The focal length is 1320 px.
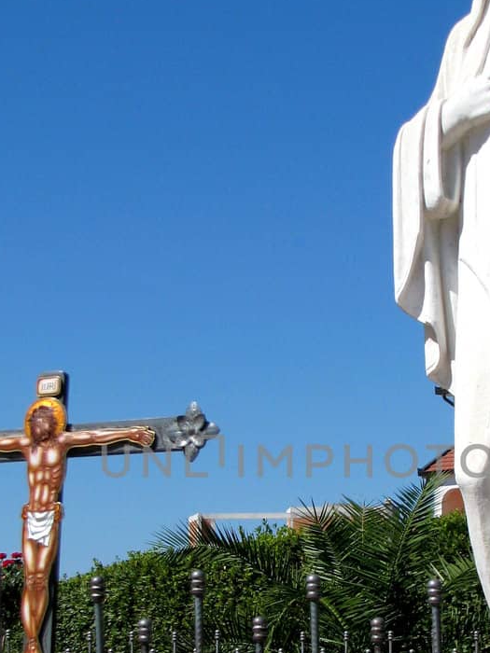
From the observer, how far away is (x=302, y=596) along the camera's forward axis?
1140cm

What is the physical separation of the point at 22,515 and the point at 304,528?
6.07m

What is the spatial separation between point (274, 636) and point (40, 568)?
17.9ft

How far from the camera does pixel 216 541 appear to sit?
13.0 meters

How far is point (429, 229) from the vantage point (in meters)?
5.16

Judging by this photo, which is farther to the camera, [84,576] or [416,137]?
[84,576]

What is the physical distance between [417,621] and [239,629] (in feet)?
5.48

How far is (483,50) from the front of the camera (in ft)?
16.9

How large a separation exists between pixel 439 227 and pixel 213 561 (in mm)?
8739

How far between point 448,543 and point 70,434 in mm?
6668

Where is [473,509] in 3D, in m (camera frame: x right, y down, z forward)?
(0.83, 0.66, 4.71)

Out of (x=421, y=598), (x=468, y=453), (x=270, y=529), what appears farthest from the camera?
(x=270, y=529)

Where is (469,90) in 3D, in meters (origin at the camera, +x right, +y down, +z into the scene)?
(0.85, -0.88, 5.02)

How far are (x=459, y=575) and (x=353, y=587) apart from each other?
947 mm

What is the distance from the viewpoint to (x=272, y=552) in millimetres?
12824

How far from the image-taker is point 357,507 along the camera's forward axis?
482 inches

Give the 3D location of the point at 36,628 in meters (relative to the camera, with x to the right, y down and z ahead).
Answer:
(-1.05, 1.52, 6.61)

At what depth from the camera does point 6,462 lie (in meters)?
7.43

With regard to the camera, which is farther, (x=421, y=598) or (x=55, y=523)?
(x=421, y=598)

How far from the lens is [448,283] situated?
5121mm

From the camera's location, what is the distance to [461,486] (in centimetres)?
472

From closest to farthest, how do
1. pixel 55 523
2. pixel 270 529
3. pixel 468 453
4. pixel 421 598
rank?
pixel 468 453 → pixel 55 523 → pixel 421 598 → pixel 270 529
